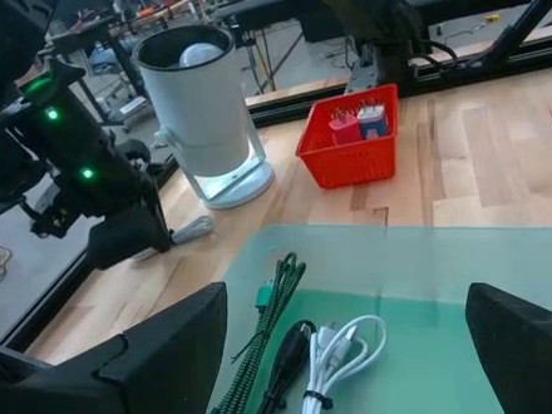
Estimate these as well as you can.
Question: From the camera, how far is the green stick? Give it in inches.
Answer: 12 inches.

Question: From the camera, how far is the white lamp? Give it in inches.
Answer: 17 inches.

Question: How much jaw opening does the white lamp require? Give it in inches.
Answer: 4 inches.

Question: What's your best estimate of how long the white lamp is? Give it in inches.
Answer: 8 inches.

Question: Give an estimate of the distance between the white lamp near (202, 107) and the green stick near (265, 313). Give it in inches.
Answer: 9 inches.

